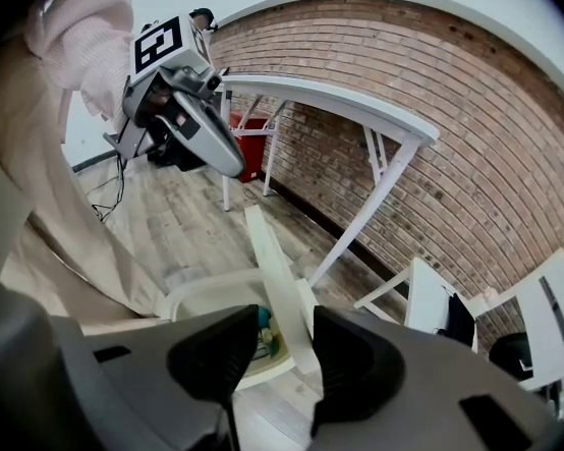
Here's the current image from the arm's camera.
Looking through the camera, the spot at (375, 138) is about 63.1 cm away.
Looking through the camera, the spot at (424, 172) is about 53.3 cm away.
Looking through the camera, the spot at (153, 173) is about 118.5 cm away.
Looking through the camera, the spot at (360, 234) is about 90.1 cm away.
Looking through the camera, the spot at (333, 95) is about 21.9 cm away.
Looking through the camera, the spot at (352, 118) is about 29.0 cm away.
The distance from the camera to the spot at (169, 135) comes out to 16.1 cm.
